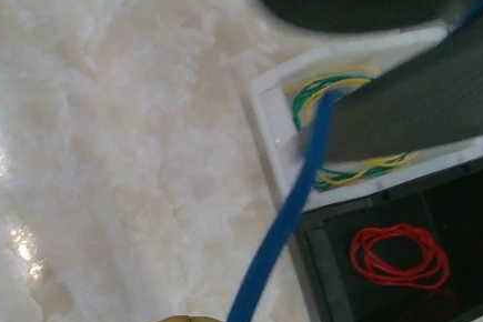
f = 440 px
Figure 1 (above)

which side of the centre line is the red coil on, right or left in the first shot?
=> right
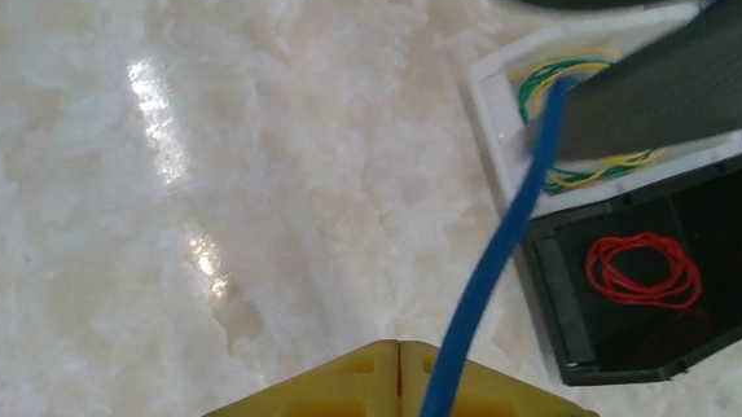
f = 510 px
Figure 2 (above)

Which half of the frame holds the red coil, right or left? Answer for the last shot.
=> right
